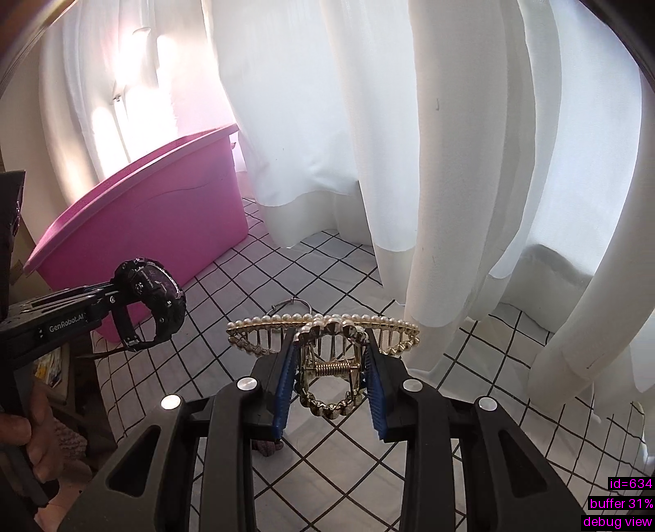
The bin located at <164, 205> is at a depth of 253 millimeters.
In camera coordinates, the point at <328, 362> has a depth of 113 millimeters.
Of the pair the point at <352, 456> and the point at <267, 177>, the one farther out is the point at <267, 177>.
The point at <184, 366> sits 237 millimeters from the camera.
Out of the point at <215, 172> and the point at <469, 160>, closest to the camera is the point at <469, 160>.
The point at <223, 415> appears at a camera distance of 62 millimeters.
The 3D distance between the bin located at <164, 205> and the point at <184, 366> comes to 195 millimeters.
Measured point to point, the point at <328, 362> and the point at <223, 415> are 60 millimeters apart.
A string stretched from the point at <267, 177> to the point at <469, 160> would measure 272 millimeters.
